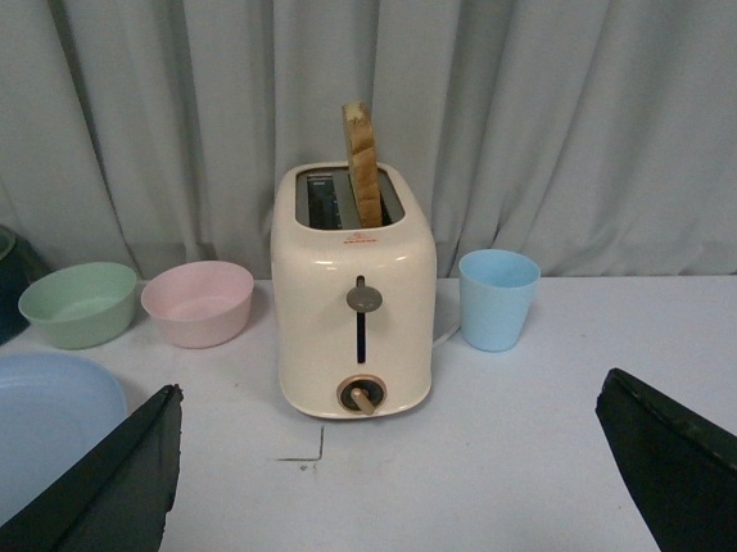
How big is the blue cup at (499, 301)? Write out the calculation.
True size ≈ 10.4 cm
Opposite edges: (499, 249), (499, 351)
Size in the image = 351 − 249 = 102 px
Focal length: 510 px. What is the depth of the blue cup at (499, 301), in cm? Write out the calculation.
Depth = focal length × true size / size in the image = 510 × 10.4 / 102 = 52.0 cm
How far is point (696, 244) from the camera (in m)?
0.602
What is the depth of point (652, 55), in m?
0.486
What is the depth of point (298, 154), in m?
0.540
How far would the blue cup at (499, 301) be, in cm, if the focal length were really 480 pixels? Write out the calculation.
Depth = focal length × true size / size in the image = 480 × 10.4 / 102 = 48.9 cm
